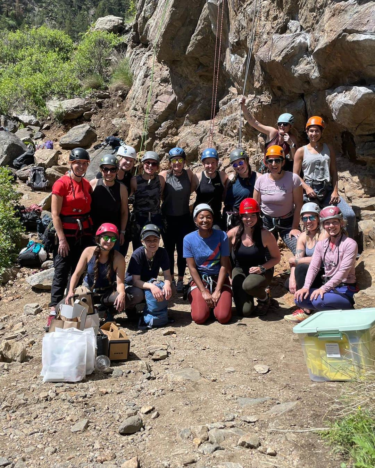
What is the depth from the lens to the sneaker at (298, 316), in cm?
559.4
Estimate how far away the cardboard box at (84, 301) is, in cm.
463.7
